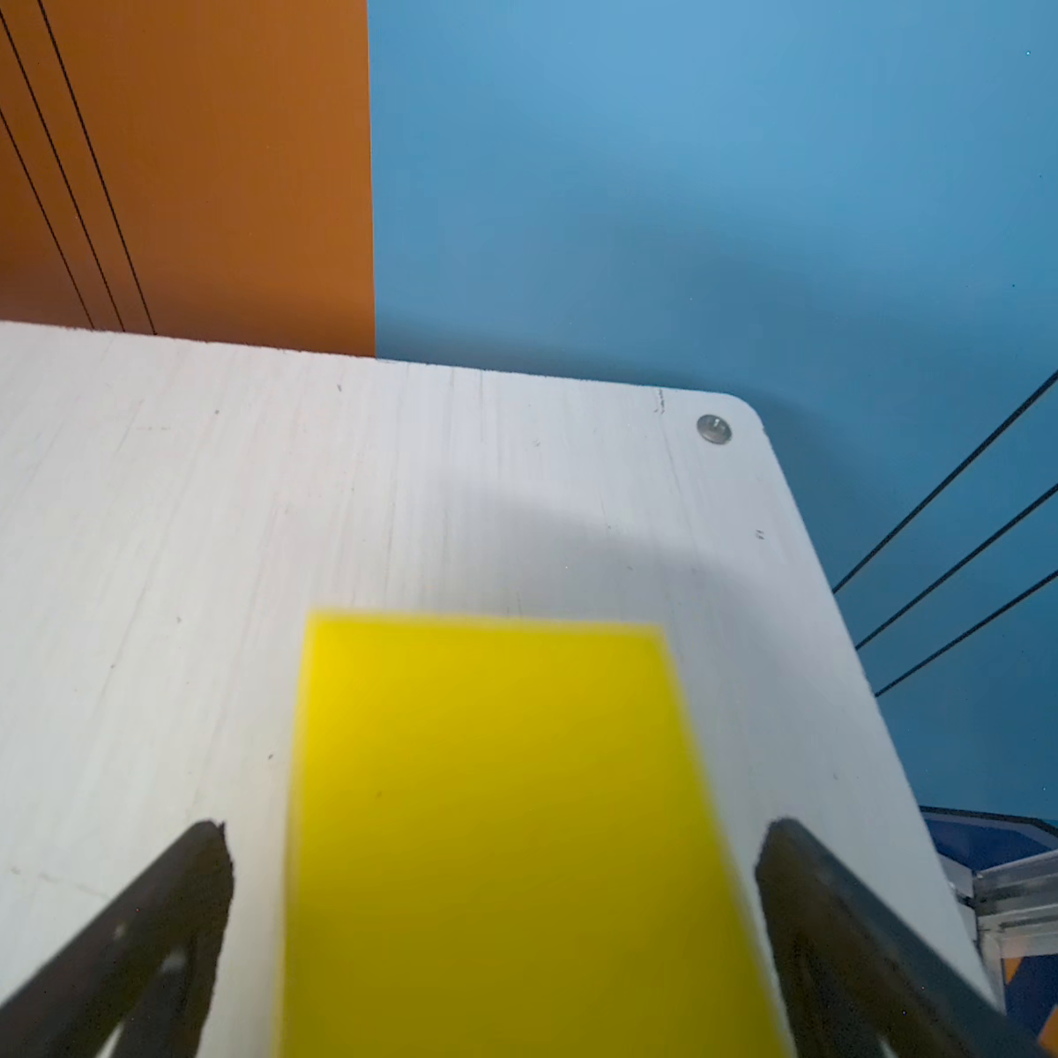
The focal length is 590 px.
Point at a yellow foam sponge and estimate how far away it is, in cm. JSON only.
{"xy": [514, 901], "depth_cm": 8.5}
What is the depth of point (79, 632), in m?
0.132
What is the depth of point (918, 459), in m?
0.288
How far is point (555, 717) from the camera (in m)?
0.102
